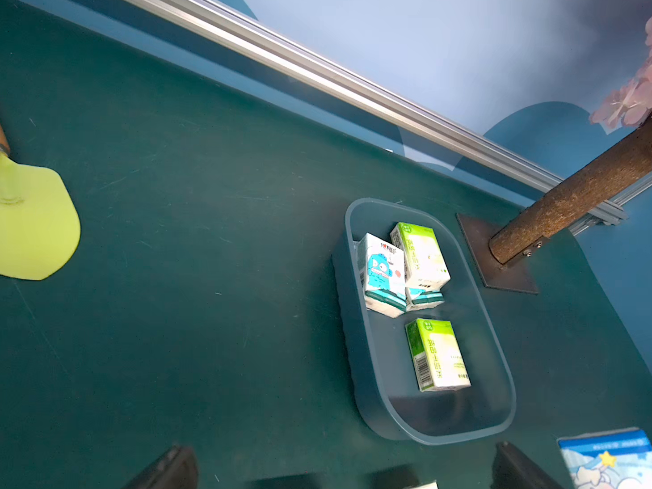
From the fingertips, how far forward (along the gripper axis) is the blue cartoon packet @ (611,461)?
=> 6.6 cm.
From the fingertips, how far forward (along the gripper axis) is the shovel @ (6,205)?
=> 16.0 cm.
To aim at the shovel @ (6,205), where should the TCP go, across and up or down?
=> 25.5 cm to the left / 2.8 cm up.
